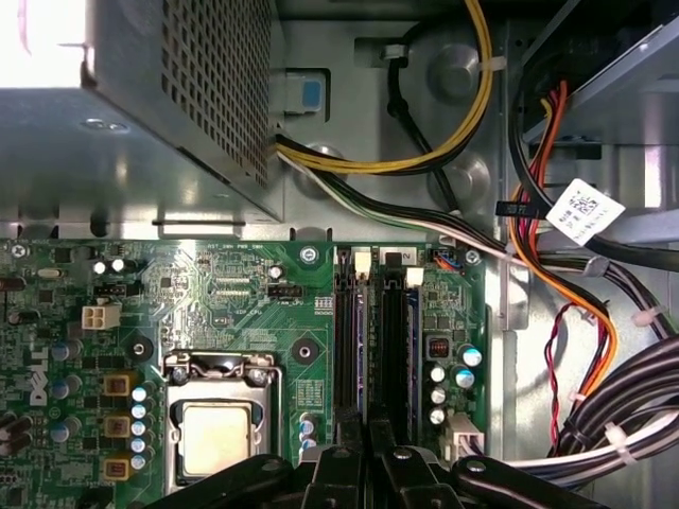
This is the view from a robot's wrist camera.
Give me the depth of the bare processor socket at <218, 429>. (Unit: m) 0.181
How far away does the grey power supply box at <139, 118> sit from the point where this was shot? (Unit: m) 0.061
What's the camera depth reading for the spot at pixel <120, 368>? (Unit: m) 0.187
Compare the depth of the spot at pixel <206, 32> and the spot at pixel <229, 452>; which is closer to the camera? spot at pixel <206, 32>
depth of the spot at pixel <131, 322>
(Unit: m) 0.188
